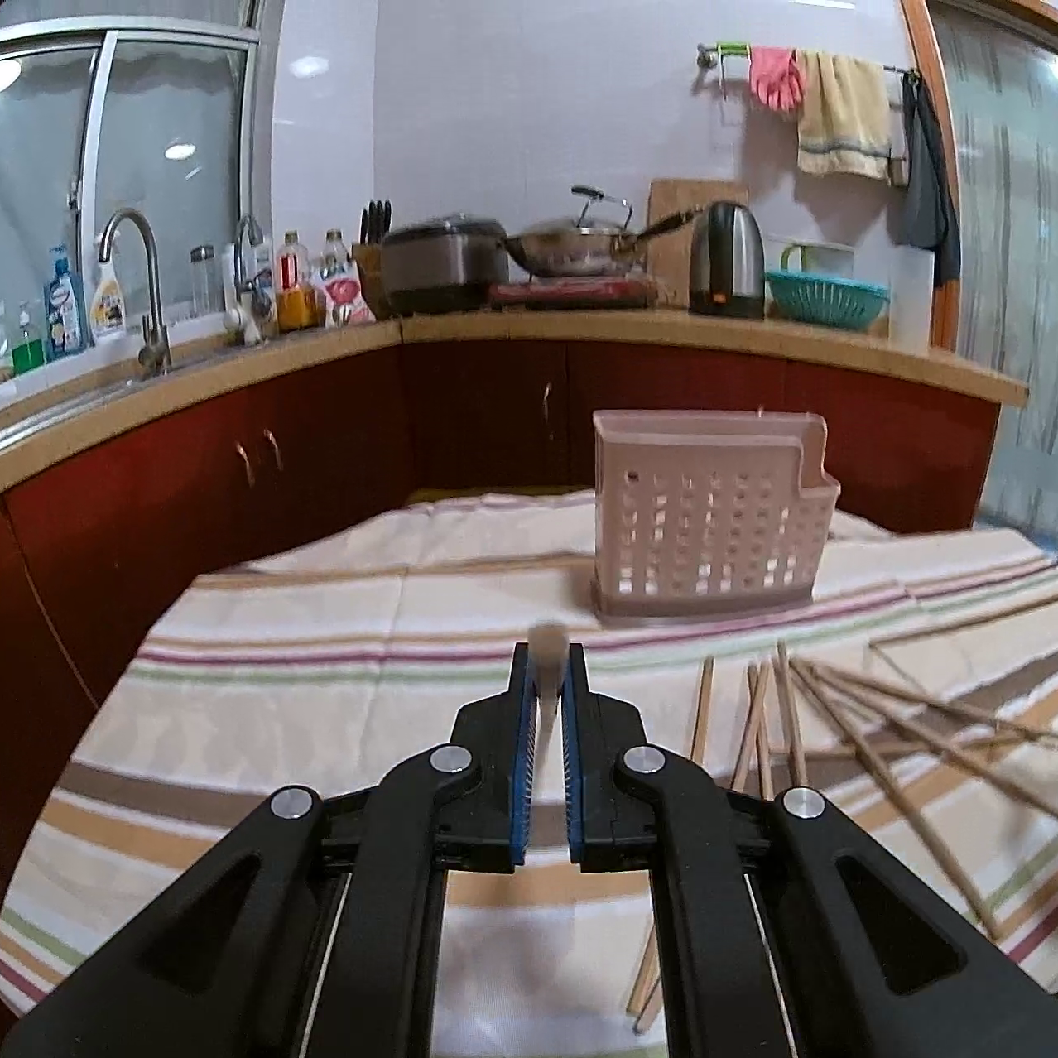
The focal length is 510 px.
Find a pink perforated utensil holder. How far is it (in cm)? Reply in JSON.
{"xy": [705, 530], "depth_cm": 33.9}
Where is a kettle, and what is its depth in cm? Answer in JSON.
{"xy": [728, 261], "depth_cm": 76.5}
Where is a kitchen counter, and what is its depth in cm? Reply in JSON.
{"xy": [632, 330], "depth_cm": 74.8}
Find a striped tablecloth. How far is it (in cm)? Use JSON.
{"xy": [284, 662], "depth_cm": 33.8}
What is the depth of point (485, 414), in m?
0.940
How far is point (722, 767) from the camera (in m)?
0.256
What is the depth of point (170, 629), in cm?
36.1
